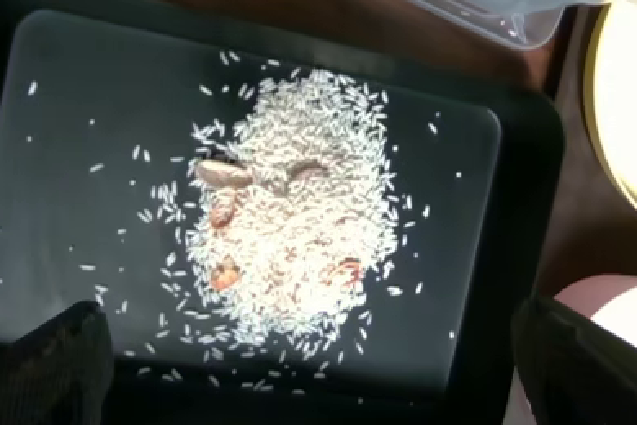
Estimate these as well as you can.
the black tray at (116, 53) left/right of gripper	Left
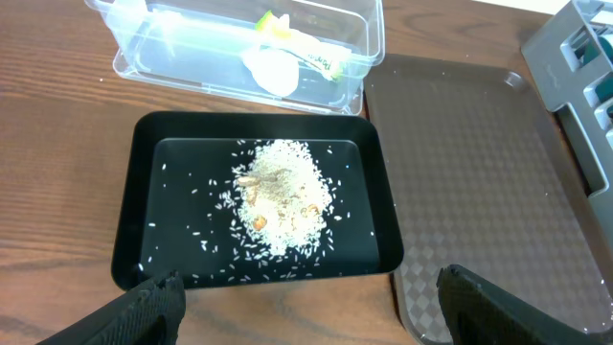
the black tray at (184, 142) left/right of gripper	Left
